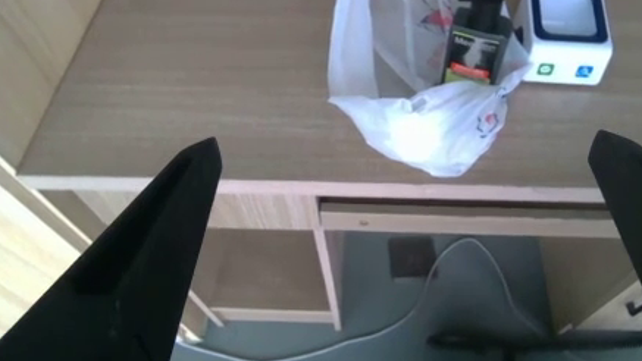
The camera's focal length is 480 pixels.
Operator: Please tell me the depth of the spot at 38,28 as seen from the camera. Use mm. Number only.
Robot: 556
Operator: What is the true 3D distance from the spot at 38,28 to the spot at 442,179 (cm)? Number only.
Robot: 47.7
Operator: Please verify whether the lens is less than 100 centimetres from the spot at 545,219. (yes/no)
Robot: yes
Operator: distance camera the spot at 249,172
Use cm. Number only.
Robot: 50.8
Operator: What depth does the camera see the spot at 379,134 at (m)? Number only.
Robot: 0.430
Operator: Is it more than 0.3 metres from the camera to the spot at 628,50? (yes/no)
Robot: yes
